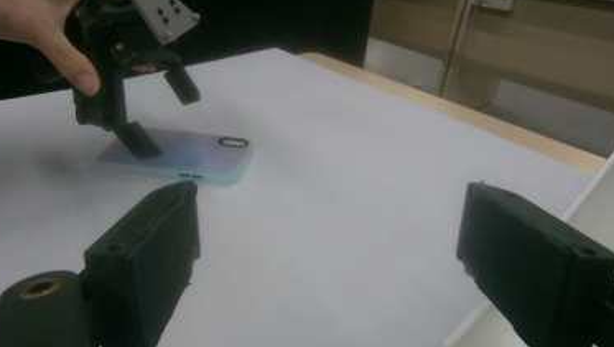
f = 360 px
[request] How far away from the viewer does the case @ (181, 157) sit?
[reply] The camera is 0.365 m from the case @ (181, 157).
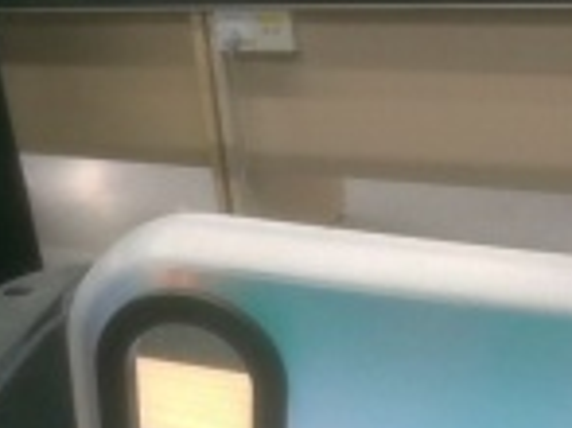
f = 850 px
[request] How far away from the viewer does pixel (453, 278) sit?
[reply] The camera is 0.074 m from pixel (453, 278).
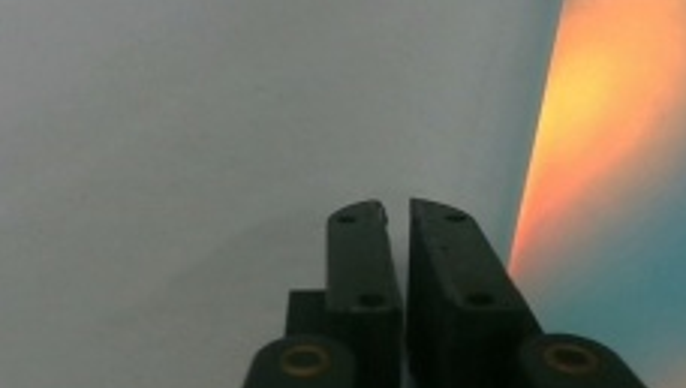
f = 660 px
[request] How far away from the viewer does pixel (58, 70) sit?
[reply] The camera is 0.133 m from pixel (58, 70).
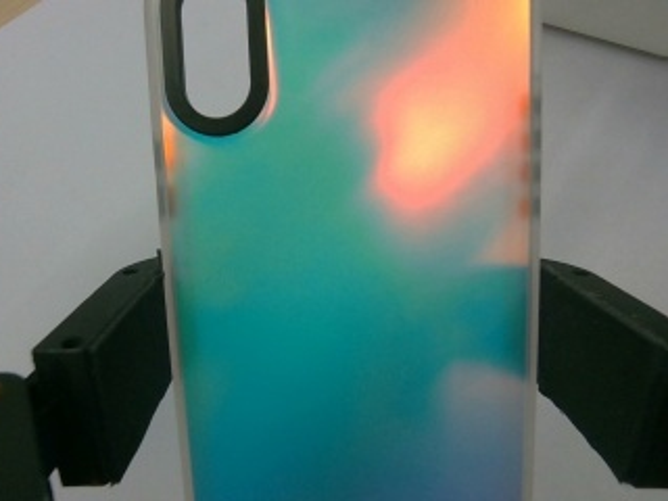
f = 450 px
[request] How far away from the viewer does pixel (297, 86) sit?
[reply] The camera is 0.072 m from pixel (297, 86).
